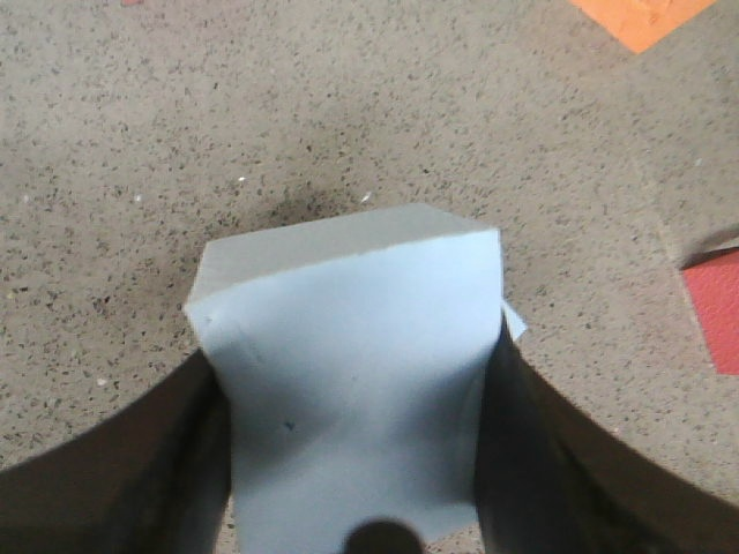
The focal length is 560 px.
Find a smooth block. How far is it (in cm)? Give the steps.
Location: (348, 329)
Edges: (229, 397), (485, 364)
Size in pixels = sqrt((485 - 229)^2 + (397 - 364)^2) = 258 px
True size ≈ 4.9 cm
Depth = focal length * true size / size in pixels = 560 * 4.9 / 258 = 10.6 cm
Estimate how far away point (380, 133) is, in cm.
29.0
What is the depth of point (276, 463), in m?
0.107
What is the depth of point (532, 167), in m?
0.307
